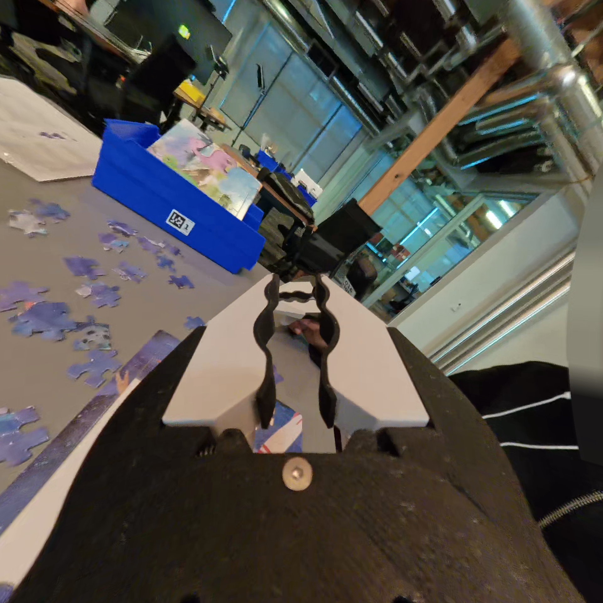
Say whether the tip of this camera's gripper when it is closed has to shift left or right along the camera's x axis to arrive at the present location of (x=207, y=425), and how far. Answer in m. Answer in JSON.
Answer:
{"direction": "left", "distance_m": 0.023}

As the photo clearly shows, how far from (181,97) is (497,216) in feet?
14.35

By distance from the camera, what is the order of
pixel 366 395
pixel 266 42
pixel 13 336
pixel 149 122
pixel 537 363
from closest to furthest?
pixel 366 395 → pixel 13 336 → pixel 537 363 → pixel 149 122 → pixel 266 42

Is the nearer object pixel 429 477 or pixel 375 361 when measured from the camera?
pixel 429 477

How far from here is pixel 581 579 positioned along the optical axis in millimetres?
188

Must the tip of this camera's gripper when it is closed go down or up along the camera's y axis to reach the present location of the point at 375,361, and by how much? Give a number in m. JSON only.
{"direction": "down", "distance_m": 0.033}

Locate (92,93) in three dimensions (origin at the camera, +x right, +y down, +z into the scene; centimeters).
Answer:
(-130.5, -129.9, 157.9)

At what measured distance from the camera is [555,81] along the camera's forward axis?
5.682ft

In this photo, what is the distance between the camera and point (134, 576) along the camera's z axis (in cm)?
3.8

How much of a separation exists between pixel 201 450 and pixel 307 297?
37.3 cm

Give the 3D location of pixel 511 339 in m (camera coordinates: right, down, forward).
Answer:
(2.105, 0.379, 2.533)

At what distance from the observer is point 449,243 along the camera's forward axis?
435.5 centimetres

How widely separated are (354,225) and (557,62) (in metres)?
1.85

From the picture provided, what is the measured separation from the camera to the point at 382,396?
0.229ft

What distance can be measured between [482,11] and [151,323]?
308.0cm

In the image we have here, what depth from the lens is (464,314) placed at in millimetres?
2998

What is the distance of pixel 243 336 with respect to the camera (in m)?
0.09

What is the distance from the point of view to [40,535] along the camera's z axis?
13.8cm

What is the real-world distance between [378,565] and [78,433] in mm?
224

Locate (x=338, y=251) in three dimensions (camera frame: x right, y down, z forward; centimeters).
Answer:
(31.7, -42.9, 215.1)

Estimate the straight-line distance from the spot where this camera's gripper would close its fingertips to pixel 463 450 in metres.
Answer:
0.11

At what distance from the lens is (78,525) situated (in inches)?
1.83

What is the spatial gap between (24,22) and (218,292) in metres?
2.63

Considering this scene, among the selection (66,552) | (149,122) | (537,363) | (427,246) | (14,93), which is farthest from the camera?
(427,246)

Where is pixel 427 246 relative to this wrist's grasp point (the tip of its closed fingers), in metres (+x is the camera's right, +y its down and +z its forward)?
(1.894, -0.813, 3.647)

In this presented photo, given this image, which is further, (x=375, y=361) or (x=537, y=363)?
(x=537, y=363)

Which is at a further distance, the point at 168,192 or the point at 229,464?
the point at 168,192
